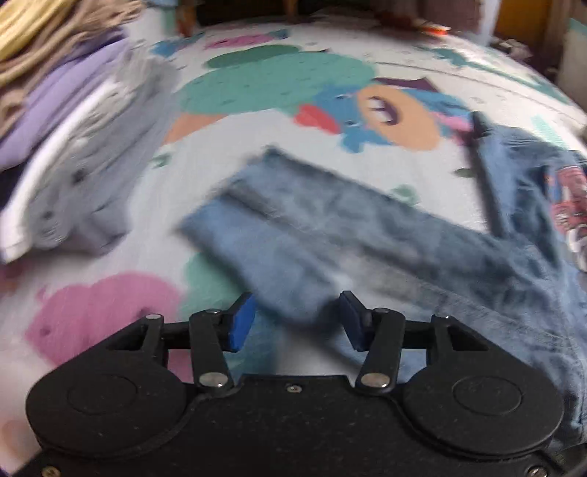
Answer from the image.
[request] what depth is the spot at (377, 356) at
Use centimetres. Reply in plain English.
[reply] From the lens, the spot at (377, 356) is about 7.1 centimetres away.
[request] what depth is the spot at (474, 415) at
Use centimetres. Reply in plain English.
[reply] From the lens, the spot at (474, 415) is about 4.1 centimetres away.
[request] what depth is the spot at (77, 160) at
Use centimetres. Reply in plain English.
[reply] From the lens, the spot at (77, 160) is about 17.2 centimetres away.
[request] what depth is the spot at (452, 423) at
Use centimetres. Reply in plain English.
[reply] From the lens, the spot at (452, 423) is about 4.1 centimetres away.
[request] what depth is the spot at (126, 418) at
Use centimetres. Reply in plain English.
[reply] From the lens, the spot at (126, 418) is about 4.1 centimetres away.
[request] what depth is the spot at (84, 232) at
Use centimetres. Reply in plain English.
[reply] From the lens, the spot at (84, 232) is about 17.6 centimetres away.
